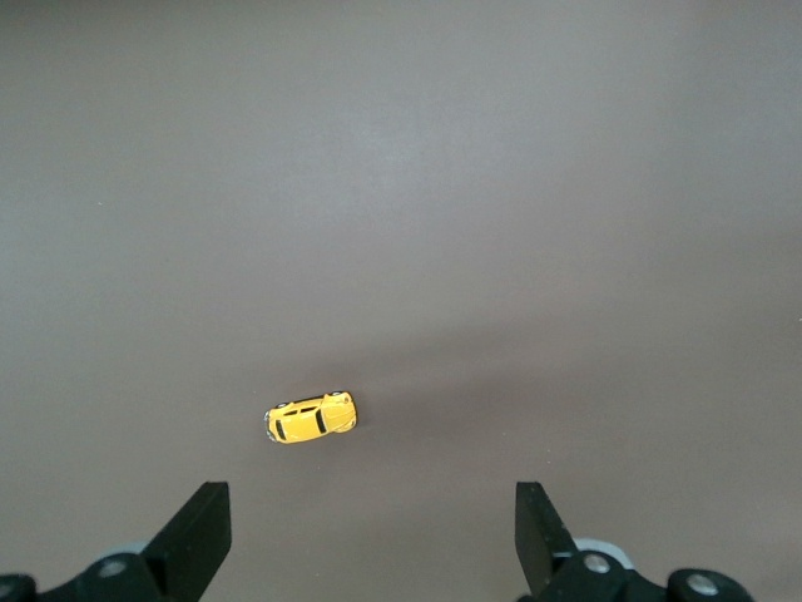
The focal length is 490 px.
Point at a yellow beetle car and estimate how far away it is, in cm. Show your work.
Pixel: (310, 419)
Endpoints: (265, 428), (355, 409)
Span in pixels = sqrt((355 - 265)**2 + (428 - 409)**2) = 92 px
Physical span ~ 11.1 cm
Distance = focal length * physical span / span in pixels = 490 * 11.1 / 92 = 59.1 cm
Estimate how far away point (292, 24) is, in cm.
52.8
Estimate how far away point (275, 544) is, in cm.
63.2
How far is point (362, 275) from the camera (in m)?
0.575
